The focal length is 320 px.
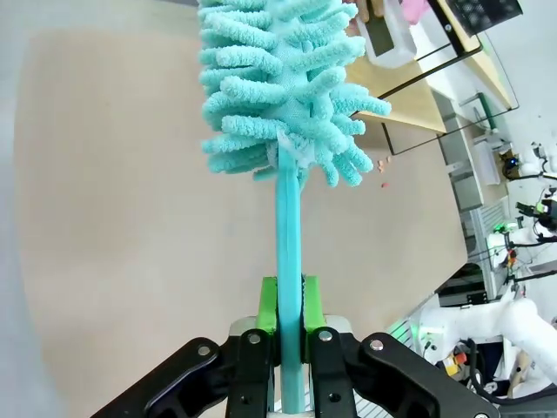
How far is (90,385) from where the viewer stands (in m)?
0.274

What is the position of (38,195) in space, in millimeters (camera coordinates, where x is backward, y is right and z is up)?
(-287, -275, 21)

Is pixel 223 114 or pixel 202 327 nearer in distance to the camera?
pixel 223 114

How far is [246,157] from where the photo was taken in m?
0.128

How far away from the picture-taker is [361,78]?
44.8 cm

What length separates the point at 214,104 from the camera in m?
0.118

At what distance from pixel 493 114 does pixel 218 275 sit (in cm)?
217.3

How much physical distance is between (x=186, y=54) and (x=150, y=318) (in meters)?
0.401

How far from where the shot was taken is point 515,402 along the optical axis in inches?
21.80

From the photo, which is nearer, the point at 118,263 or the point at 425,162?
the point at 118,263

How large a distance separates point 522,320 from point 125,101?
1.029 metres

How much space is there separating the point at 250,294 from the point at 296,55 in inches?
14.62

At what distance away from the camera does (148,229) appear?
367 millimetres

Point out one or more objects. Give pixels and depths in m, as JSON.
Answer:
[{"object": "teal fluffy duster", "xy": [278, 86], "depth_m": 0.113}]

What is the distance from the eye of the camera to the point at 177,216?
396mm

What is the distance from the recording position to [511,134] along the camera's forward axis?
2.827 meters

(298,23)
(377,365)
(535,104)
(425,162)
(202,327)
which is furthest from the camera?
(535,104)

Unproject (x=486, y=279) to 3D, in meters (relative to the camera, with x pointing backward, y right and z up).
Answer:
(-1.760, 1.386, -0.443)
